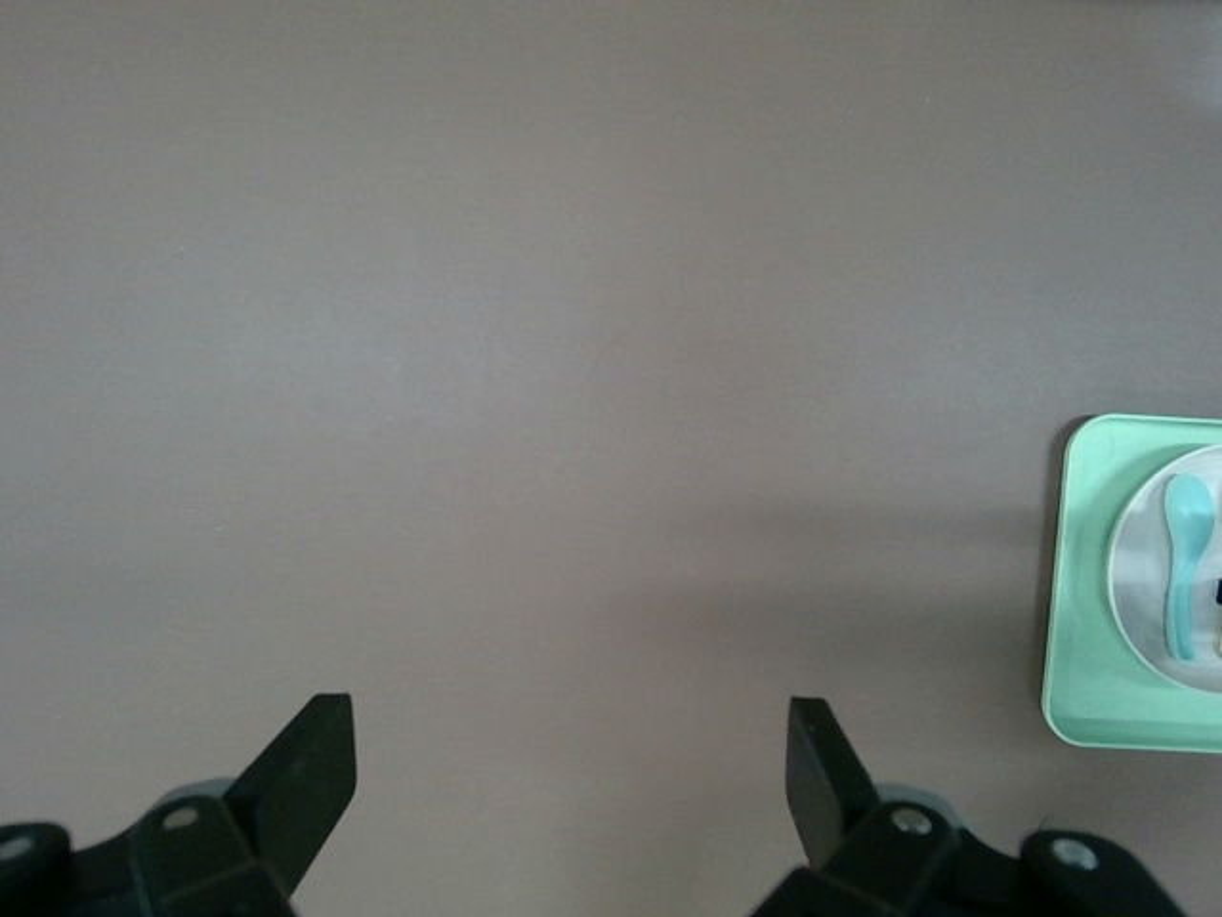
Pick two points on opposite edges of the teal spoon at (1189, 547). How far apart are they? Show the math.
Physical size ≈ 14.6 cm
Opposite edges: (1189, 474), (1191, 657)
Size in pixels = √((1191 − 1189)² + (657 − 474)²) = 183 px
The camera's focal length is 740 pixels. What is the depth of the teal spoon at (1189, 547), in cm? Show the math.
Distance = focal length × physical size / size in pixels = 740 × 14.6 / 183 = 59.0 cm
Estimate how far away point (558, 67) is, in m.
0.563
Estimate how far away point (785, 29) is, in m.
0.565
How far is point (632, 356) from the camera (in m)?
0.574
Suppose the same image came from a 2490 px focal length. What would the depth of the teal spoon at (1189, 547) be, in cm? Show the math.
Distance = focal length × physical size / size in pixels = 2490 × 14.6 / 183 = 198.7 cm
